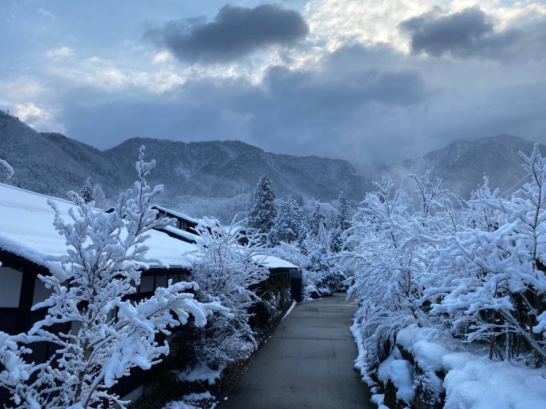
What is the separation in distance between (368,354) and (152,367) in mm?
6274

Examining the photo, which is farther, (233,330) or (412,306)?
(233,330)

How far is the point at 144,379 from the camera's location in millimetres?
9414

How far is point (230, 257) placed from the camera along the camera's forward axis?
11.3 m

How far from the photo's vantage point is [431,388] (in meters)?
5.82

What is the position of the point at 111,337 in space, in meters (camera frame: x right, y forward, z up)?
(-1.73, 4.01, -1.43)

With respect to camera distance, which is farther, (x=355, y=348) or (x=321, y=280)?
(x=321, y=280)

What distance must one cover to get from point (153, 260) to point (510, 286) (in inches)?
220

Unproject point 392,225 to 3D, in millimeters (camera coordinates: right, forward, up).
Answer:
(2450, 7668, -440)

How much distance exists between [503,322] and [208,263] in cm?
722

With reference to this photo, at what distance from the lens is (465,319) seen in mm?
5234

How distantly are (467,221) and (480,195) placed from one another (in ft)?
4.15

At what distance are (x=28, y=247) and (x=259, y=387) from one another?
8145 mm

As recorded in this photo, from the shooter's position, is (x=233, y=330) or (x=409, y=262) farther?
(x=233, y=330)

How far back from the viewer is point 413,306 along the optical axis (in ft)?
28.9

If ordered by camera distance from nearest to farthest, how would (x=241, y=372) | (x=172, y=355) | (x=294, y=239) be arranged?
(x=172, y=355) < (x=241, y=372) < (x=294, y=239)

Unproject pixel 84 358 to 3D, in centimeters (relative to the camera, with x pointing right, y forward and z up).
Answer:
(-208, 414, -170)

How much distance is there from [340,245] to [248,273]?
38.9 meters

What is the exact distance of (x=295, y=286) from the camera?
118ft

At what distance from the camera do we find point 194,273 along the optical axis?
1061 cm

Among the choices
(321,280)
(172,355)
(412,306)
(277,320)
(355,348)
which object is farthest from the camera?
(321,280)

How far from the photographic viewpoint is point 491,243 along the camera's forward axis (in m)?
4.37

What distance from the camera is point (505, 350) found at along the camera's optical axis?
6.05m
